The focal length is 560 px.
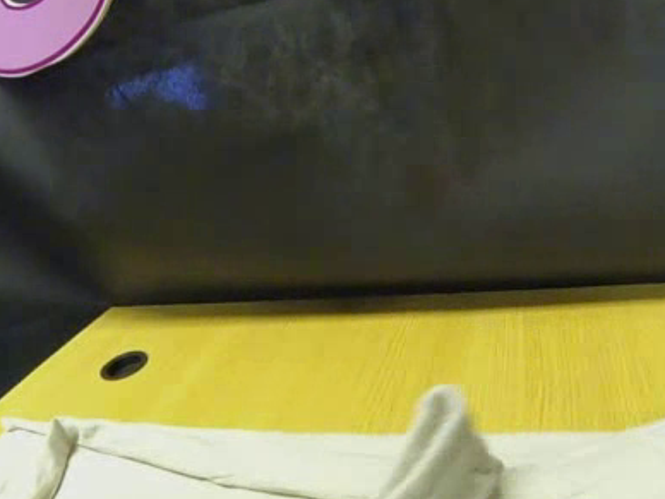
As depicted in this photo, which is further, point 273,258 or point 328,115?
point 273,258

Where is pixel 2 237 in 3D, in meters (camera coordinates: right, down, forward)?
(-0.379, -0.026, 0.550)

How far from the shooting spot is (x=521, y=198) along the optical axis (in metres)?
0.43

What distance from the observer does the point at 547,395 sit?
0.36 m

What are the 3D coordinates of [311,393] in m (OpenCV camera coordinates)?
(-0.019, 0.129, 0.423)

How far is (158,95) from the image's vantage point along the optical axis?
443 millimetres

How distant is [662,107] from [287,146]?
0.31 metres

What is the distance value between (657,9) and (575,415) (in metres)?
0.35

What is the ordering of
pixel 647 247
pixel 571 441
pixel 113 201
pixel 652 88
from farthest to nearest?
pixel 113 201 > pixel 647 247 > pixel 652 88 > pixel 571 441

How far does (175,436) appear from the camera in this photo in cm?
38.7

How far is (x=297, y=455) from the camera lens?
13.67 inches

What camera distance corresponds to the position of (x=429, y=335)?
47.3 cm

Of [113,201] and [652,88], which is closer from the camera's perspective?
[652,88]

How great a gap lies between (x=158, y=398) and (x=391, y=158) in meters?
0.31

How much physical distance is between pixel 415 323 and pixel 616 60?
0.31m

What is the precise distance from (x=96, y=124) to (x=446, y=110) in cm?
30.9

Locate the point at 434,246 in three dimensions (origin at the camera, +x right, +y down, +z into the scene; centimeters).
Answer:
(8.9, -0.4, 47.8)

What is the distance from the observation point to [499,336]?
0.45 m

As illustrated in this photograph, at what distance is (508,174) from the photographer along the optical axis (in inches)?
16.79

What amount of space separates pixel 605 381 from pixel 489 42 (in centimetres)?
30.3

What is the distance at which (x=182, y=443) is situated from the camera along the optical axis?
0.38m

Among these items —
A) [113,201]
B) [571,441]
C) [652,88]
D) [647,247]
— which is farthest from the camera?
[113,201]

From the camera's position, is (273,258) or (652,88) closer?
(652,88)
